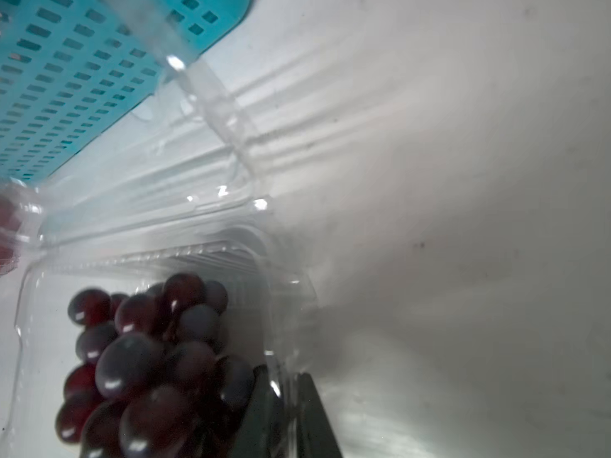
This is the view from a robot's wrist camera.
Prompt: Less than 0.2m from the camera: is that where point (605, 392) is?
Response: Yes.

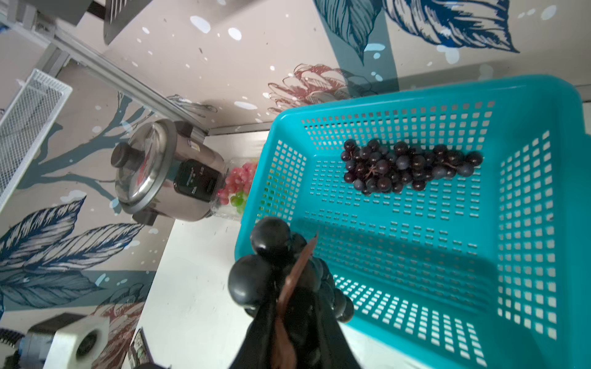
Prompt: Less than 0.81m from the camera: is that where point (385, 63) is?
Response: Yes.

